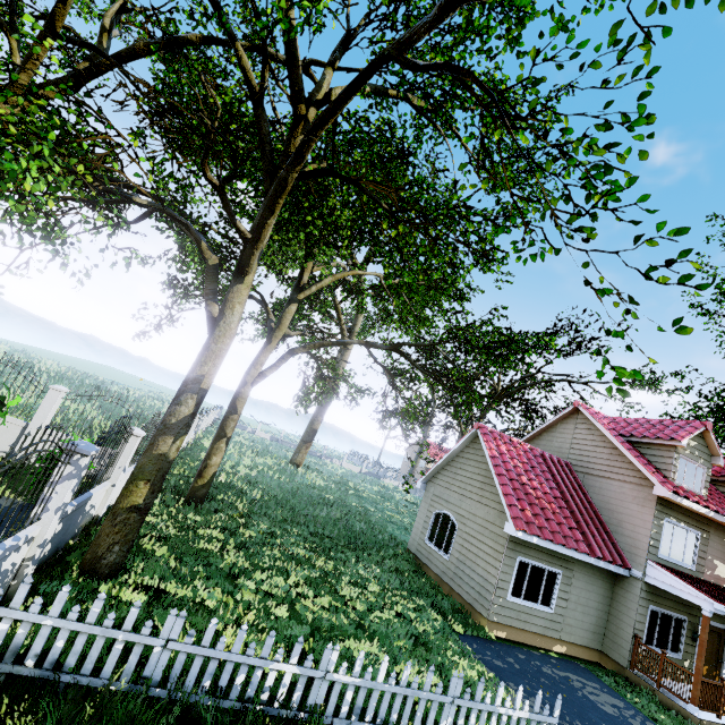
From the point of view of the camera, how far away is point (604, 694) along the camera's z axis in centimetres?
1016

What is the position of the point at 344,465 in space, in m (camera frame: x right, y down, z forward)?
(-2.56, 14.96, 52.91)

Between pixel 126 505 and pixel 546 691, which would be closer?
pixel 126 505

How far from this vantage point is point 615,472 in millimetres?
14805

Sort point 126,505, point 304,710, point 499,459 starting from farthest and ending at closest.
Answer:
point 499,459, point 126,505, point 304,710

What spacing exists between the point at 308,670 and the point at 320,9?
942 cm

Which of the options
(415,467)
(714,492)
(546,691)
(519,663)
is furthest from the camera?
(415,467)

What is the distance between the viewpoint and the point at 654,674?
1223 cm

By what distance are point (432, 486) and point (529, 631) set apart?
6.51 meters

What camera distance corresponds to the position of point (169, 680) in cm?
497

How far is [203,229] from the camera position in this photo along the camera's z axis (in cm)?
1353

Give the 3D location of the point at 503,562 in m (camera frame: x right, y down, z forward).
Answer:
(4.62, 6.55, 11.88)

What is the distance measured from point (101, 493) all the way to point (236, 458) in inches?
637

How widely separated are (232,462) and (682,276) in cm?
2264

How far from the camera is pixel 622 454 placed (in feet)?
48.7

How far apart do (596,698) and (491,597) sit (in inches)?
128

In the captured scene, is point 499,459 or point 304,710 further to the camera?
point 499,459

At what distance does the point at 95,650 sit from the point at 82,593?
1.71m

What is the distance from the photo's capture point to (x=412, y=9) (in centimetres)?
902

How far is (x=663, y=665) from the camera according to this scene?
11.2m

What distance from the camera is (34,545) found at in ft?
19.2

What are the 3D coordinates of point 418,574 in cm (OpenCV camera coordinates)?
(218, 828, 1412)
